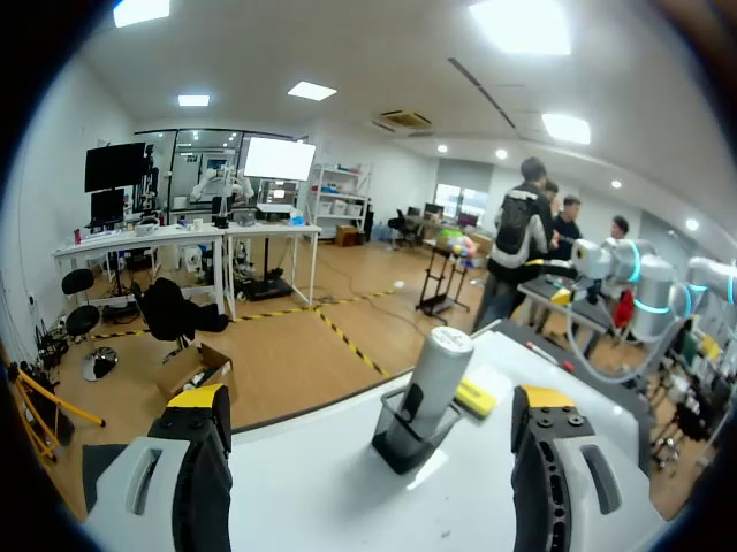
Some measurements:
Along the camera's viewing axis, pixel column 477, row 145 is 370 centimeters out.
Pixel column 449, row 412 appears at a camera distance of 25 centimeters.
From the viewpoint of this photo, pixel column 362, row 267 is 360 centimeters away.
